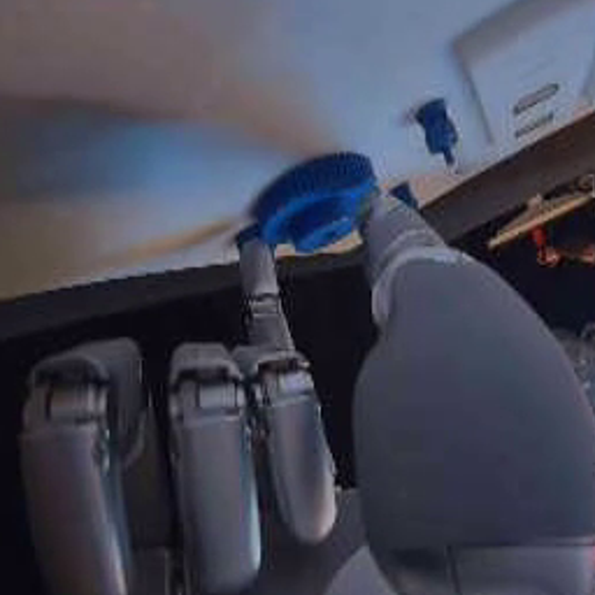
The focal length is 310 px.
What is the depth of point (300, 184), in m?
0.123
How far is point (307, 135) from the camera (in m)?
0.104
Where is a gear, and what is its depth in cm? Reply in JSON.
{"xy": [314, 201], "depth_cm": 13.2}
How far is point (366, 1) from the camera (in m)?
0.057
